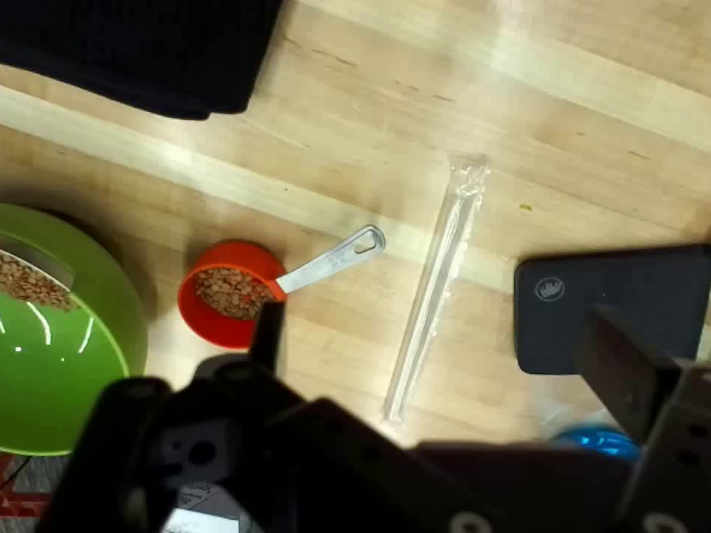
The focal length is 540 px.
Q1. The point at (41, 146) — depth?
A1. About 35 centimeters.

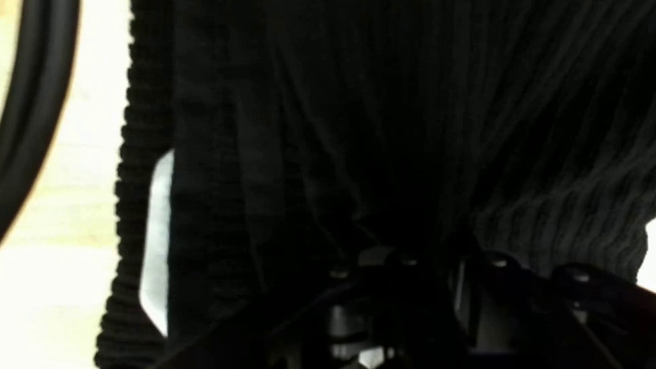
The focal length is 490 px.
Q2. The point at (170, 300) — depth?
A2. About 16 centimeters.

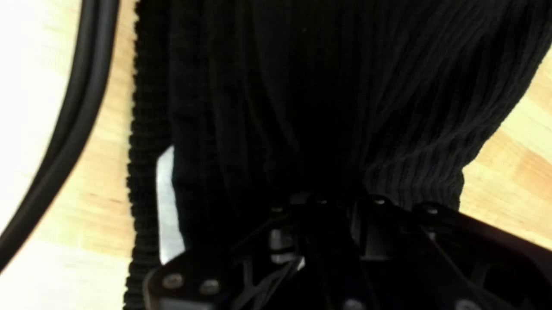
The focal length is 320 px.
Q3. The ribbed towel at (258, 86) — depth?
A3. About 15 centimeters.

